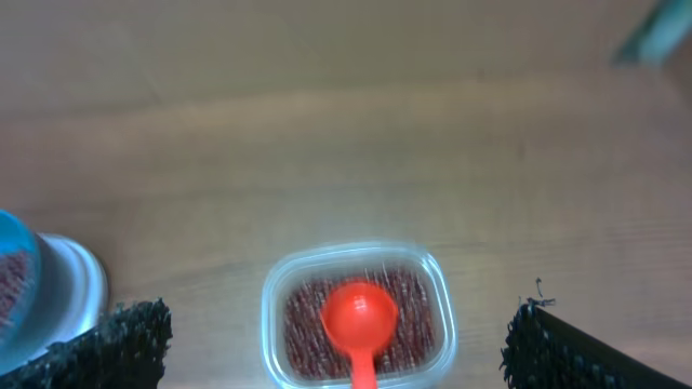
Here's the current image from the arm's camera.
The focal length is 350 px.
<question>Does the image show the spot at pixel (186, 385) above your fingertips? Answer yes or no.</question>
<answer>no</answer>
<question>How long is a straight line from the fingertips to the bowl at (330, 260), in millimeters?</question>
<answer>224</answer>
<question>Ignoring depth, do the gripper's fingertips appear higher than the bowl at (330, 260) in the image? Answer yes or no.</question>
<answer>no</answer>
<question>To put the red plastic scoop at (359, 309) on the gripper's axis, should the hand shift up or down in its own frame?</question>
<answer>down</answer>
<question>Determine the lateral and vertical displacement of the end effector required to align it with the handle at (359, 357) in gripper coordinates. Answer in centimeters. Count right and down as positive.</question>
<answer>1.2, 15.9</answer>
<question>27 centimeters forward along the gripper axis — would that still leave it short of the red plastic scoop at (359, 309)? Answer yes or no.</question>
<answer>no</answer>
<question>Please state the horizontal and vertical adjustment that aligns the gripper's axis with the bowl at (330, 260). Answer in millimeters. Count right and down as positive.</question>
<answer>-13, 116</answer>
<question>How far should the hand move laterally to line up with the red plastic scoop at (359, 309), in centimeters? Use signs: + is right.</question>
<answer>1.4</answer>
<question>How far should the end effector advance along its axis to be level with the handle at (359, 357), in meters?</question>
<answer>0.124</answer>
